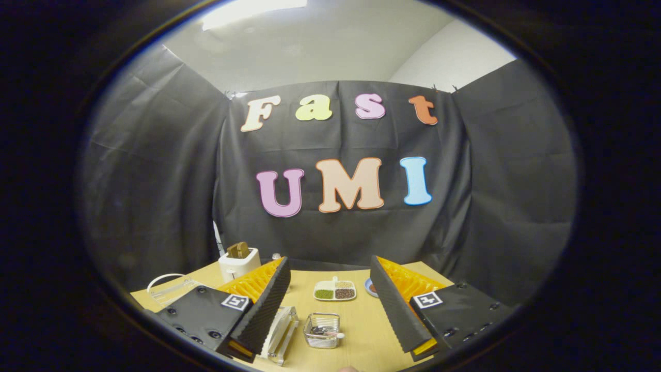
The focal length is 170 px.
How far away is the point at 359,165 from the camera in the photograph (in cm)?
92.4

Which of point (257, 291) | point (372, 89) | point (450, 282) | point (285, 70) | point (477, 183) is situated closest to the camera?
point (257, 291)

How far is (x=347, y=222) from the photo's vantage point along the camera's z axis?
88.1 cm

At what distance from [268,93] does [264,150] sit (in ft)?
2.045

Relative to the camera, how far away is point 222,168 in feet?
3.182

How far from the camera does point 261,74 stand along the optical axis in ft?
5.476

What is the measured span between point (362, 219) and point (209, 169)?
1.060 m

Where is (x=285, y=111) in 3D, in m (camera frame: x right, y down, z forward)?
(-0.330, -0.650, 1.025)

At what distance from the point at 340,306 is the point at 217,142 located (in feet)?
4.433

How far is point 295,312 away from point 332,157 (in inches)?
33.74

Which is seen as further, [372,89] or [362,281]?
[372,89]

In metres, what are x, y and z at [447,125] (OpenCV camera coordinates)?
(0.817, -0.546, 0.914)

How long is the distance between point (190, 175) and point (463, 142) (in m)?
1.821

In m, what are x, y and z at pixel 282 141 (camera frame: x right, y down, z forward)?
(-0.319, -0.368, 0.986)

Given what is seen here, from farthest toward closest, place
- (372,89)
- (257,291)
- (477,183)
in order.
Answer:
(372,89) → (477,183) → (257,291)

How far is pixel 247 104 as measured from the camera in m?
1.064

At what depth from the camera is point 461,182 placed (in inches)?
32.78

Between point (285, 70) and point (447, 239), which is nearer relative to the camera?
point (447, 239)

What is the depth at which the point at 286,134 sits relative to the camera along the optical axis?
3.254ft

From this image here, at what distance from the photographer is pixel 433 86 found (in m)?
1.173

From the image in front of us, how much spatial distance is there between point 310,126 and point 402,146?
58.5cm

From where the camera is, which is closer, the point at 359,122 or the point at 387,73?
the point at 359,122

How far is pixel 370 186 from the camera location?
901 millimetres
